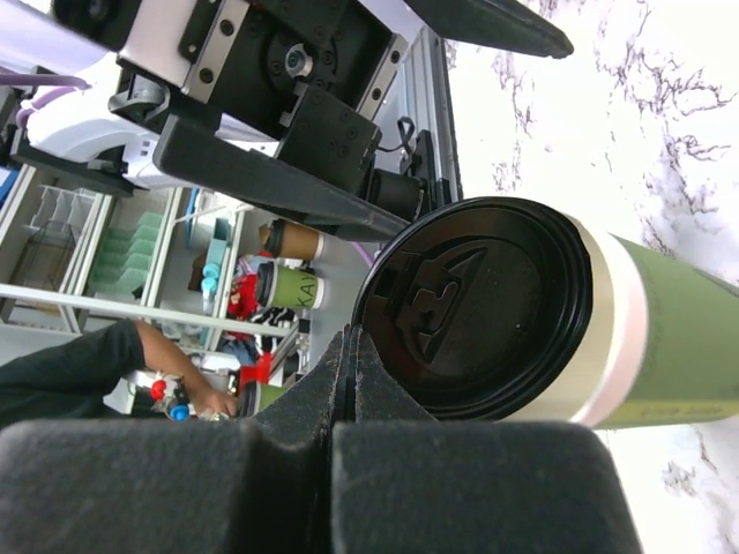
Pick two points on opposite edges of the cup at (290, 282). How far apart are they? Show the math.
Real size: about 7.5 cm
Opposite edges: (288, 308), (292, 268)
Size in the image = sqrt((292 - 288)^2 + (308 - 268)^2) = 40 px
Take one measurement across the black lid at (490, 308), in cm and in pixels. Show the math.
Real size: about 7.6 cm
Opposite edges: (409, 227), (557, 375)
Size in the image = sqrt((557 - 409)^2 + (375 - 227)^2) = 209 px
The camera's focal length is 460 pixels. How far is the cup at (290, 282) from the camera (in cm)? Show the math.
Depth = focal length * real size / size in the image = 460 * 7.5 / 40 = 86.2 cm
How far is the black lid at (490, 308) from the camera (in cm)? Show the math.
Depth = focal length * real size / size in the image = 460 * 7.6 / 209 = 16.7 cm
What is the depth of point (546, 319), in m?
0.170
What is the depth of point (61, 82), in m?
0.382
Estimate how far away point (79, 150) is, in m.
0.423
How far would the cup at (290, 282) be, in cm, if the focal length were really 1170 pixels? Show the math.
Depth = focal length * real size / size in the image = 1170 * 7.5 / 40 = 219.4 cm
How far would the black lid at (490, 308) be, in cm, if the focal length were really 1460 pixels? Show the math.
Depth = focal length * real size / size in the image = 1460 * 7.6 / 209 = 53.1 cm
